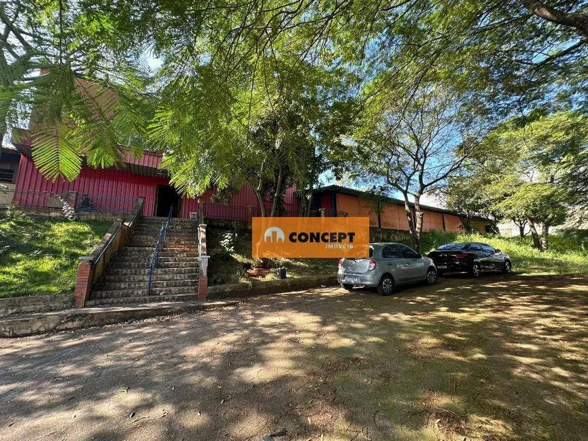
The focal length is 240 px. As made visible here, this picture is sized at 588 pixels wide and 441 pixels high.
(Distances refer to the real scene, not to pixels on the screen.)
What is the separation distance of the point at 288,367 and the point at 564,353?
350 cm

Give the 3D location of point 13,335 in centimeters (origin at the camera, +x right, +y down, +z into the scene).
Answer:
(-561, 231, 471)

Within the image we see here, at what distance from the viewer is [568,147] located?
6.02 m

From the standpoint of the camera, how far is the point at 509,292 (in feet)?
22.0

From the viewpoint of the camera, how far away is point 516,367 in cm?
271

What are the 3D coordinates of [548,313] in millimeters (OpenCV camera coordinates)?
(5026, 1829, 4648)

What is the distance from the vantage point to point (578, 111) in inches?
202

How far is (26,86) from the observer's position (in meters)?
1.01

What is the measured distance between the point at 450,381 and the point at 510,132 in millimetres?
9130

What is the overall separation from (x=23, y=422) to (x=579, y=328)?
23.7ft

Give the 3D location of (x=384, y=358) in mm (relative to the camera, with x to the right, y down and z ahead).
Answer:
(1176, 1805, 3066)

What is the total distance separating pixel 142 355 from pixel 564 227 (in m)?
13.7

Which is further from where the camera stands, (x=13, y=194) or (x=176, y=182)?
(x=13, y=194)

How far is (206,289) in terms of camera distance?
7.08m

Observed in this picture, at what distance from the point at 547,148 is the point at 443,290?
5.11 metres

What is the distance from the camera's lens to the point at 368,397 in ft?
7.52

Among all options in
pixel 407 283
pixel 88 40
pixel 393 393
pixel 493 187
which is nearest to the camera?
pixel 88 40

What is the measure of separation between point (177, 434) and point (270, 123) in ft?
27.6

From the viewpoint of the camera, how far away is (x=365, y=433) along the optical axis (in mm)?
1842

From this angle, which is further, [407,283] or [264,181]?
[264,181]

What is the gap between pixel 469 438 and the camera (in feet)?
5.75

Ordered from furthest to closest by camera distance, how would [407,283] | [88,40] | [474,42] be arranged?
[407,283]
[474,42]
[88,40]

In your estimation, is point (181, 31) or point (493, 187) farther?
point (493, 187)
